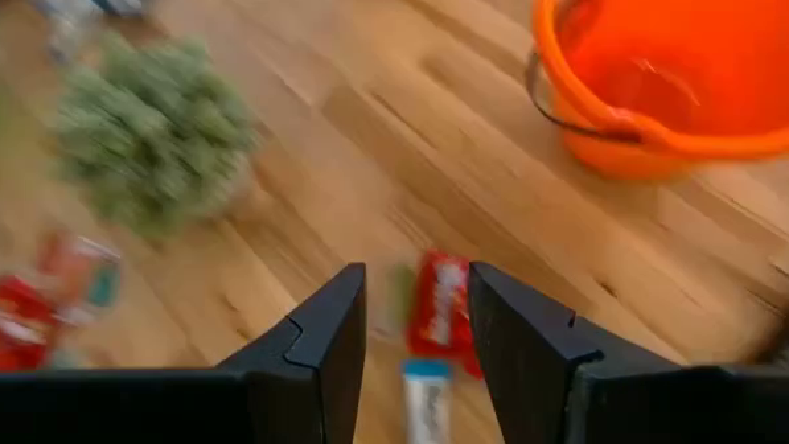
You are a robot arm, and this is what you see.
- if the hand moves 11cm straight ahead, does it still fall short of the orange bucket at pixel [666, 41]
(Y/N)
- Y
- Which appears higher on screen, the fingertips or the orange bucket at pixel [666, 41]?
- the orange bucket at pixel [666, 41]
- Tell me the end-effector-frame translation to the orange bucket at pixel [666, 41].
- right: 7.9in, then up: 2.3in, then forward: 9.6in
